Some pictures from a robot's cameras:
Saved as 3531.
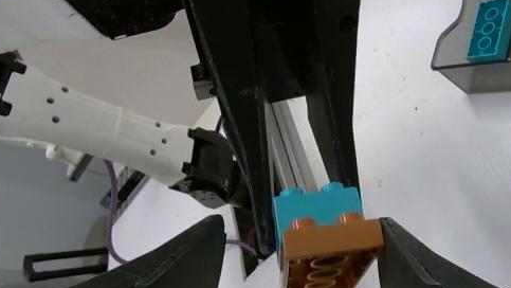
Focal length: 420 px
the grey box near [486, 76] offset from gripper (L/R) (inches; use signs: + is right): 6
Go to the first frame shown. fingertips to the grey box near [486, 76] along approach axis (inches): 9
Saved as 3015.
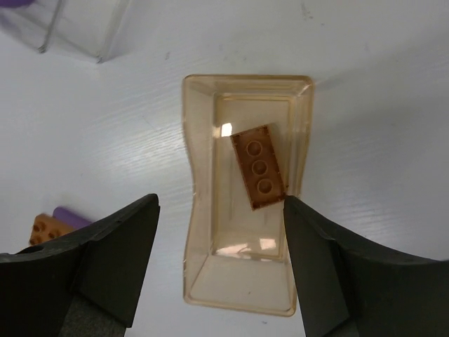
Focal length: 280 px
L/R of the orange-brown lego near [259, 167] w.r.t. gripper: right
